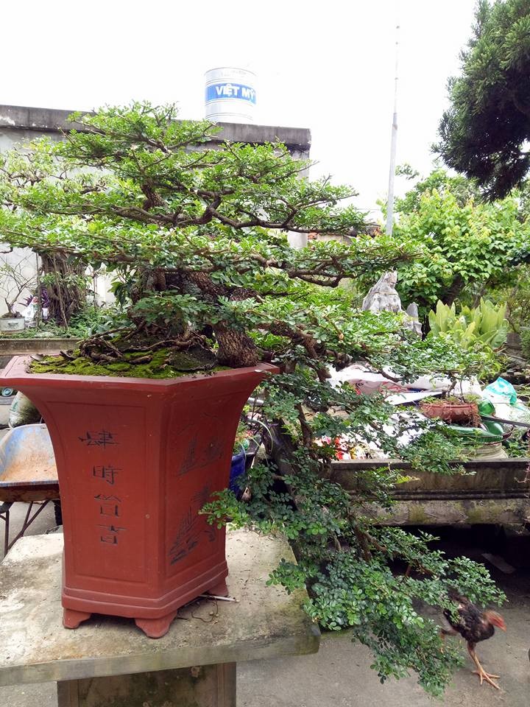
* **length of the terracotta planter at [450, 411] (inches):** 13.1
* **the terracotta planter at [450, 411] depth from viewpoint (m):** 3.741
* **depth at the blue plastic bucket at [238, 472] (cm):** 374.3
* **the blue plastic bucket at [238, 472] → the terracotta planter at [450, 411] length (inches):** 49.4
